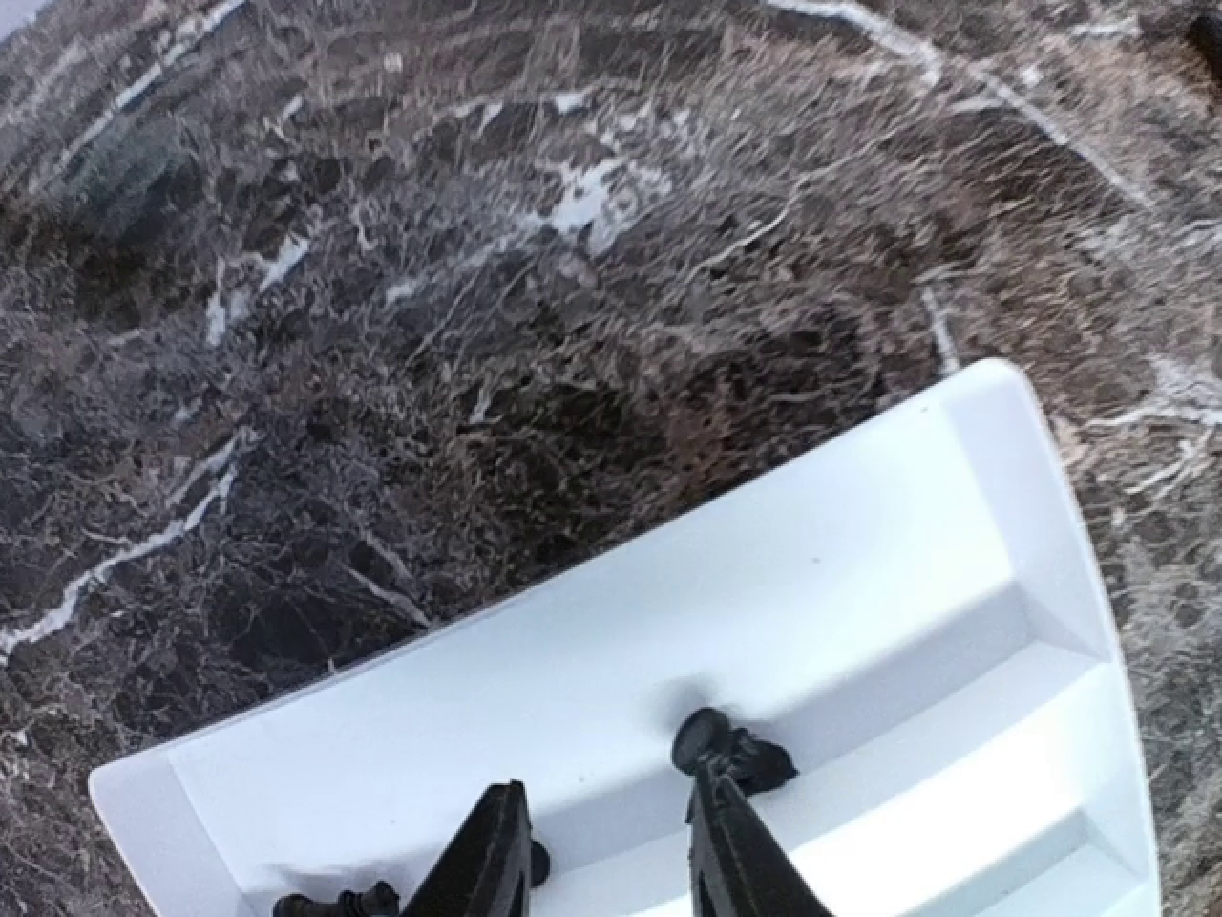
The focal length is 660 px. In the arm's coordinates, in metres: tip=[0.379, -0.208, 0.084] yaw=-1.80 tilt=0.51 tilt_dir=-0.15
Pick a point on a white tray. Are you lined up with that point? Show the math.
White tray: pixel (888, 602)
Spot straight below the gripper: (620, 698)
Gap right in the picture ≈ 0.070 m
Gap up in the picture ≈ 0.021 m
Picture right, in the arm's axes = (cos(yaw), sin(yaw)) = (cos(-1.80), sin(-1.80)) = (-0.227, -0.974)
Picture up, in the arm's axes = (-sin(yaw), cos(yaw)) = (0.974, -0.227)
Move = gap right × picture right + gap up × picture up = 0.070 × (-0.227, -0.974) + 0.021 × (0.974, -0.227) = (0.005, -0.073) m
Target = tip + move = (0.379, -0.208) + (0.005, -0.073) = (0.384, -0.281) m
Distance to move = √(0.005² + (-0.073)²) = 0.073 m
Lined up (within 0.02 m)? 0.073 ≥ 0.02, so no
